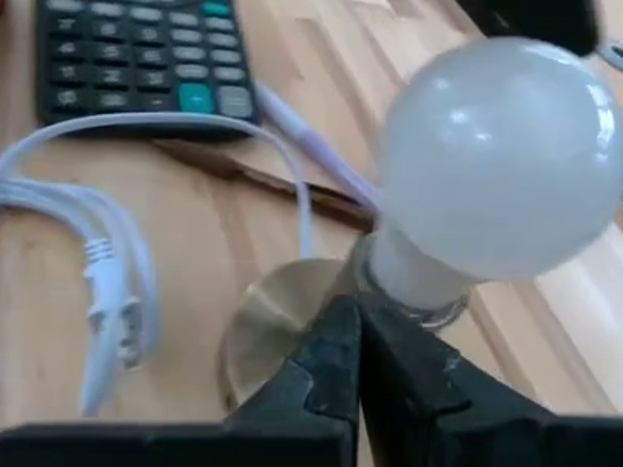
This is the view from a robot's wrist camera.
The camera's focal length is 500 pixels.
From where the picture was taken, the spot at (384, 373) is about eight centimetres away.
Of the spot at (304, 395) and the spot at (221, 329), the camera is farther from the spot at (221, 329).
The spot at (617, 245) sits thirty-four centimetres from the camera.
Of the spot at (340, 201) and the spot at (278, 63), the camera is farther from the spot at (278, 63).
